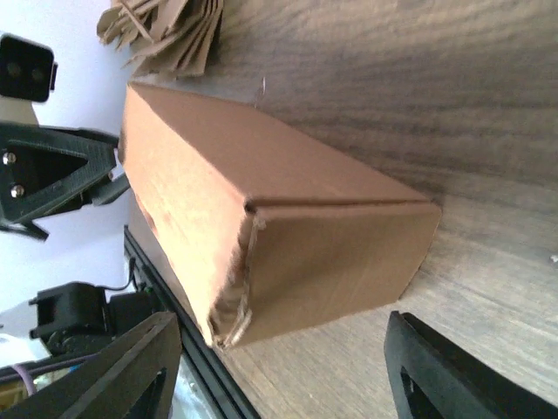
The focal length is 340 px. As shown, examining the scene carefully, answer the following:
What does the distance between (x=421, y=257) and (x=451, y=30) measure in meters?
0.094

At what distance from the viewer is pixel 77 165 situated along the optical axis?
0.247 metres

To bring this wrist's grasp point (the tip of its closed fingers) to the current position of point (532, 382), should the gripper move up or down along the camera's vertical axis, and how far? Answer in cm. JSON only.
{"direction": "down", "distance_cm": 2.5}

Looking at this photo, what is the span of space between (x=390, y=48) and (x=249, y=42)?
0.142 m

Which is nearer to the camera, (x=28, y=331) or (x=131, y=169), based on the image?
(x=131, y=169)

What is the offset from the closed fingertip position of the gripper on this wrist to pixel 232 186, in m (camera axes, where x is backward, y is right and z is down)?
(-0.007, -0.015, -0.041)

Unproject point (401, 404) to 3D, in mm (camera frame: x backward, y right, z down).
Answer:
(-83, 31, 48)

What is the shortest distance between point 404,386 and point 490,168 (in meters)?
0.086

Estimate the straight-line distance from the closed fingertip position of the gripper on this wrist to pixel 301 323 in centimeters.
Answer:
4.1

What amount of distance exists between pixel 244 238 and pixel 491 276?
3.75 inches

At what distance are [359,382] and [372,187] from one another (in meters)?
0.115

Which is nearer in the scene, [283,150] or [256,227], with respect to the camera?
[256,227]

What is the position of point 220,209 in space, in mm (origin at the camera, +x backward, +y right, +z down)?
(-108, -18, 0)

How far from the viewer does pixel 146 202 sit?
0.597 ft

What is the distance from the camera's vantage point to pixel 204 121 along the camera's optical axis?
17.4cm

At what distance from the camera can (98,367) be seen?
6.2cm

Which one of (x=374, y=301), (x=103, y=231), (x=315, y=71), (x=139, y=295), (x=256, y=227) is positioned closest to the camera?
(x=256, y=227)

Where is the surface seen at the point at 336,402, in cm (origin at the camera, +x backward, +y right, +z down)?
(-20.0, 3.5, 11.5)

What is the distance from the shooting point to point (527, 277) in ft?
0.380

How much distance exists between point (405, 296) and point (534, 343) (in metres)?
0.053

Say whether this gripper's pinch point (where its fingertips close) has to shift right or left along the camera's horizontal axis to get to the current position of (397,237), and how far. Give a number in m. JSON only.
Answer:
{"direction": "right", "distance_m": 0.044}

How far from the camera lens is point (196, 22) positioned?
30.9 centimetres

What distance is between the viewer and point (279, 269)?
10.7cm

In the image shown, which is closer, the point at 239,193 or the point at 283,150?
the point at 239,193

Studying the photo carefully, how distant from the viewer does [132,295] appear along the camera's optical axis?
0.493m

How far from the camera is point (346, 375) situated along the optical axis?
19.3 cm

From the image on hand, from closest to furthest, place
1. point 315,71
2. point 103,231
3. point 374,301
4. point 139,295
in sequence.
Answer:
1. point 374,301
2. point 315,71
3. point 139,295
4. point 103,231
